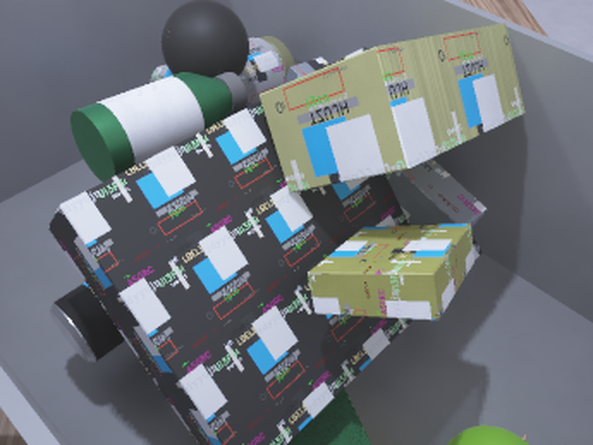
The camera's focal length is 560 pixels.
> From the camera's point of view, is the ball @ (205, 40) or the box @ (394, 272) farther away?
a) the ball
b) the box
a)
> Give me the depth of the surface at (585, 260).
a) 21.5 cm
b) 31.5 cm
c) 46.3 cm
c)
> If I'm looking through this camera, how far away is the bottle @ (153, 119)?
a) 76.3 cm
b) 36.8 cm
b)
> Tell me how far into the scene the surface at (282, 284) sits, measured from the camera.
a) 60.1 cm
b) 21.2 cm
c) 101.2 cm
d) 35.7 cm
d)
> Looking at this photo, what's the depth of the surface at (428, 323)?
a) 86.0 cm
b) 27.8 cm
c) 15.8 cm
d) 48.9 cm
d)
